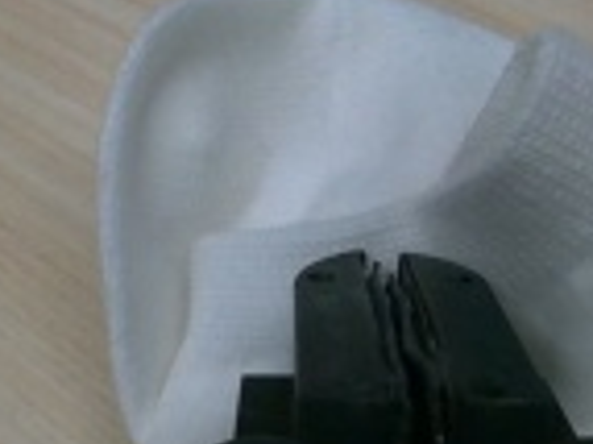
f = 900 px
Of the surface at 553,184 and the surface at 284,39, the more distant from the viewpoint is the surface at 284,39.
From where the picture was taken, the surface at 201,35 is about 127 millimetres away.
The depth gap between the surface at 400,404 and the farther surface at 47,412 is 45 millimetres.
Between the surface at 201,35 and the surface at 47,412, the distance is 56 millimetres.
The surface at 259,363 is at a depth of 96 millimetres.
